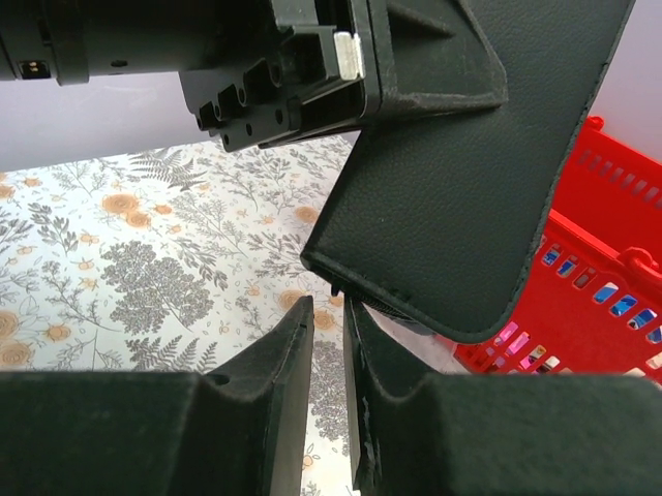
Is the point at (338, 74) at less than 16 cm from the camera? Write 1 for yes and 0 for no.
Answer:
1
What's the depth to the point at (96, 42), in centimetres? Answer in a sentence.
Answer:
From where the picture was taken, the point at (96, 42) is about 8.3 cm away.
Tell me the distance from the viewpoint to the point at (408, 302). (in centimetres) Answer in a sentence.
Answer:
Along the camera's viewing axis, the point at (408, 302) is 13.3 cm out.
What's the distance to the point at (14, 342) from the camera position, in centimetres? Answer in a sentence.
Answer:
From the lens, the point at (14, 342) is about 38.0 cm away.
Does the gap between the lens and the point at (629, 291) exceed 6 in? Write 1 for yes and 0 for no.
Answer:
1
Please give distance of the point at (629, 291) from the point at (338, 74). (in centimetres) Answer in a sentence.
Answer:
The real-world distance between the point at (629, 291) and the point at (338, 74) is approximately 32.5 cm.
